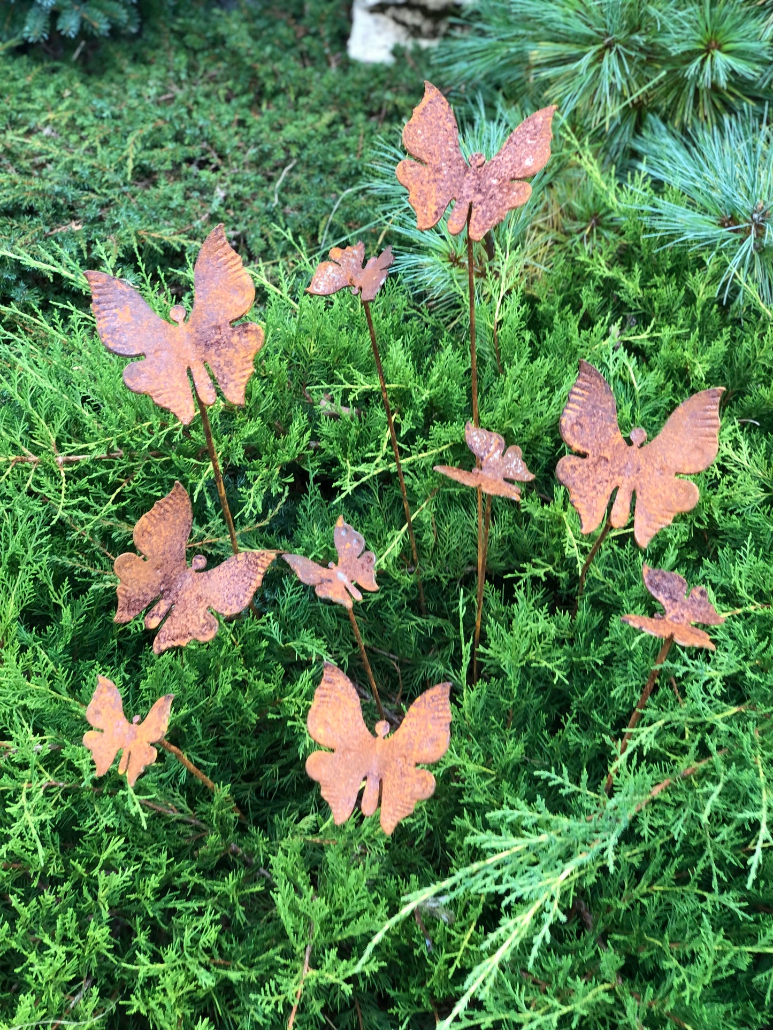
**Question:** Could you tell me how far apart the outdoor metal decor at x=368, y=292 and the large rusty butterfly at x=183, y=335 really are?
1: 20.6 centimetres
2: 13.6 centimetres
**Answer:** 2: 13.6 centimetres

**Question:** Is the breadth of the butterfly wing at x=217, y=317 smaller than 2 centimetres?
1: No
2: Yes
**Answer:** 1: No

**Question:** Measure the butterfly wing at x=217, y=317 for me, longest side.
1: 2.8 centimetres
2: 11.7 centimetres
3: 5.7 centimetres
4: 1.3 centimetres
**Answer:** 2: 11.7 centimetres

